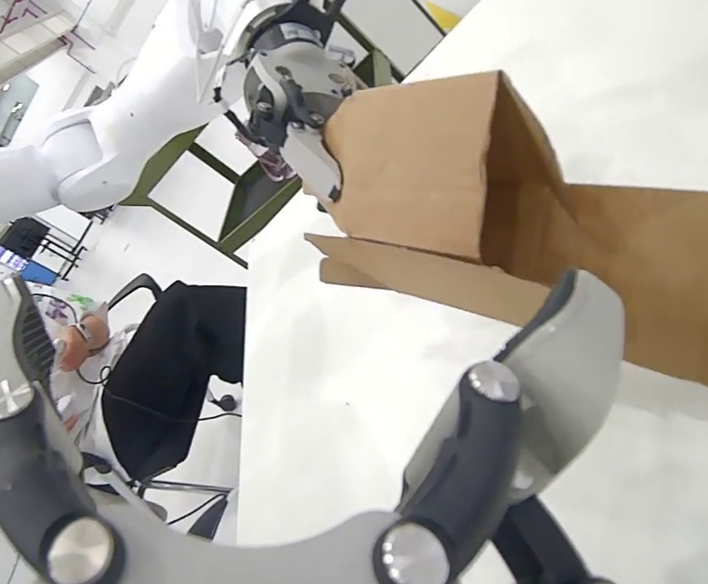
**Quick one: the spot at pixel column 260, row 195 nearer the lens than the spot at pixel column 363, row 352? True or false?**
False

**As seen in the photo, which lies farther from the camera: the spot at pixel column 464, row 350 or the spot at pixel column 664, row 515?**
spot at pixel column 464, row 350

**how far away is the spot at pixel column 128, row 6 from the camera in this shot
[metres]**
5.063

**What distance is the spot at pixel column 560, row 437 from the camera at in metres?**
0.089

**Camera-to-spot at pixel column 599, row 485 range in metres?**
0.257

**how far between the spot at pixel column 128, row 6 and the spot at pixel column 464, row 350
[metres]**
6.802

